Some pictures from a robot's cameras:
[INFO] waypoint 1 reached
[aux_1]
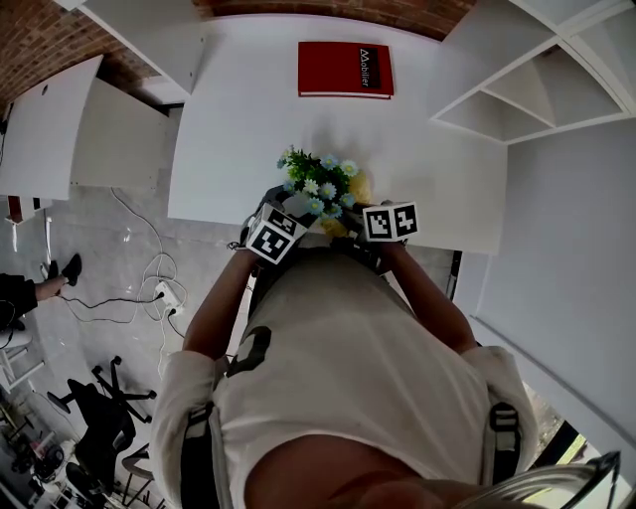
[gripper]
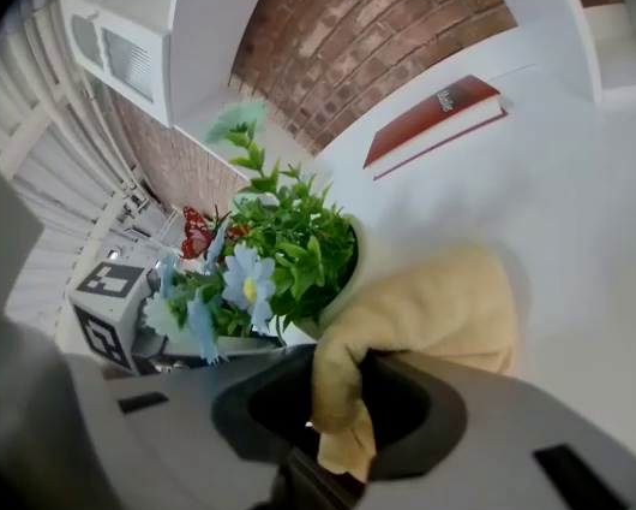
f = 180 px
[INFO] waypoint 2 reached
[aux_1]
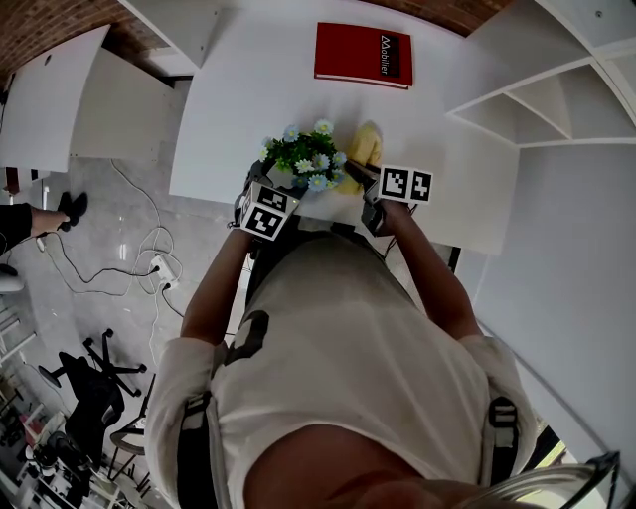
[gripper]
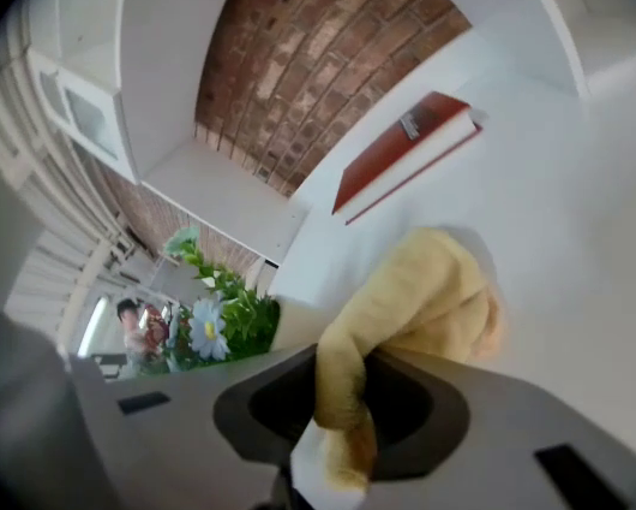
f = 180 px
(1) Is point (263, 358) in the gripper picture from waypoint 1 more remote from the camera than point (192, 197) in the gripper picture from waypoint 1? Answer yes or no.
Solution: No.
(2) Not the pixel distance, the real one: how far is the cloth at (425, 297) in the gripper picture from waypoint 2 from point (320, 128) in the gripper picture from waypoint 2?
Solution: 55.5 cm.
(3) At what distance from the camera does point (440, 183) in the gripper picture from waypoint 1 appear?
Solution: 19.3 cm.
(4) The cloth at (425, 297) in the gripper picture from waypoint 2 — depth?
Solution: 9.0 cm.
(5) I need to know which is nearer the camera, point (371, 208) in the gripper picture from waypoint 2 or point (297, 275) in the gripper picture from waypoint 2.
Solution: Point (371, 208) in the gripper picture from waypoint 2.
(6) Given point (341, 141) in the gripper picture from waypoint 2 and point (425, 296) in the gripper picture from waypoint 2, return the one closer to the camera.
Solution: Point (425, 296) in the gripper picture from waypoint 2.
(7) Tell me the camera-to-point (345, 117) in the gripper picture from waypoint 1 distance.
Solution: 52.3 cm.
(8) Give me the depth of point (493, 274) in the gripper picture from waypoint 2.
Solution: 9.3 cm.
